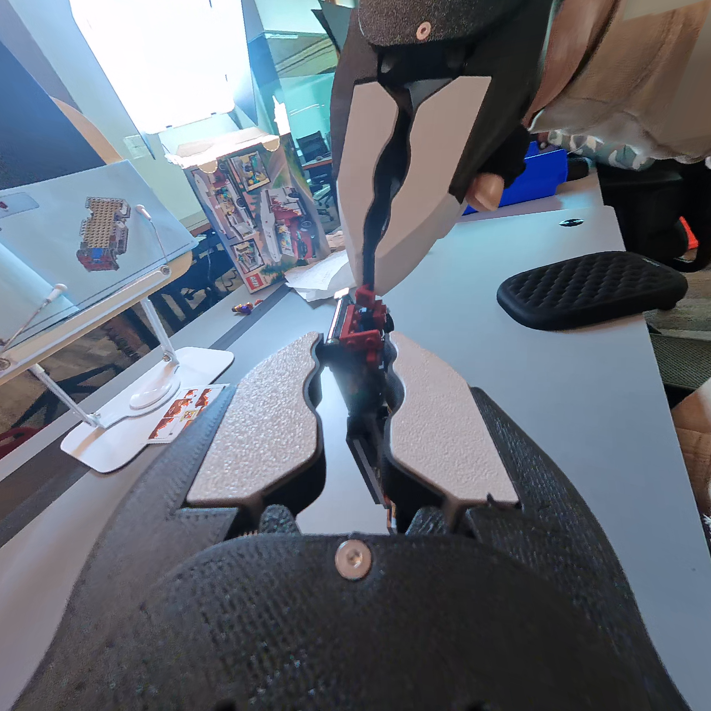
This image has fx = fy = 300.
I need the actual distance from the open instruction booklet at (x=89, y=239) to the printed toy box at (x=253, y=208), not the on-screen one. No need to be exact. about 33 centimeters
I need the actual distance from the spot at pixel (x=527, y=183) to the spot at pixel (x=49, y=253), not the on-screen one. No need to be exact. about 89 centimeters
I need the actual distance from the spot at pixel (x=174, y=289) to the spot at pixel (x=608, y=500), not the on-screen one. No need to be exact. about 179 centimeters
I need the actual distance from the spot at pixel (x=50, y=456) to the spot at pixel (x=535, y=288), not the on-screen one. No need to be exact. about 70 centimeters
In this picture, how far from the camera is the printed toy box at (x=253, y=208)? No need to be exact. about 62 centimeters
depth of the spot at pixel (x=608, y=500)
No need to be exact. about 21 centimeters
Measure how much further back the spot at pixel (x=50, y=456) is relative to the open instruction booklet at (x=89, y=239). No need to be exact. about 6 centimeters
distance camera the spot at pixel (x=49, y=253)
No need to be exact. about 32 centimeters
